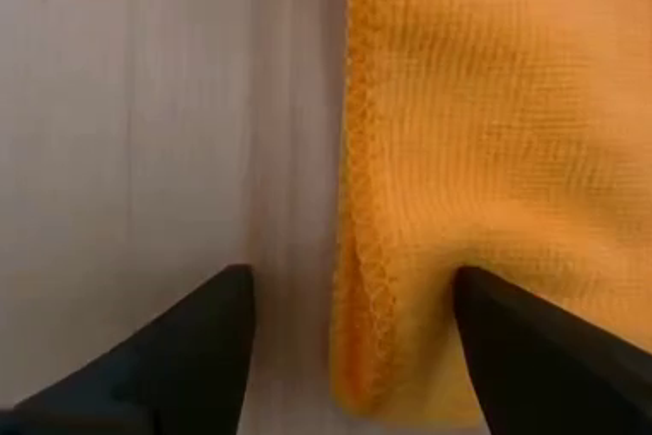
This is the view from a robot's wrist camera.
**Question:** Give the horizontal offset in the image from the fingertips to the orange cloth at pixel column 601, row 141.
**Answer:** right by 4.6 cm

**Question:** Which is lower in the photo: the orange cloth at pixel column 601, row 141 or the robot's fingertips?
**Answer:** the robot's fingertips

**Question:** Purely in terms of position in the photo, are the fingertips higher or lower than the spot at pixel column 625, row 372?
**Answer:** higher

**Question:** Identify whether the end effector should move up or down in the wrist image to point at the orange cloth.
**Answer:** up

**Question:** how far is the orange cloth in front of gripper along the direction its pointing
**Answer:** approximately 1.1 cm

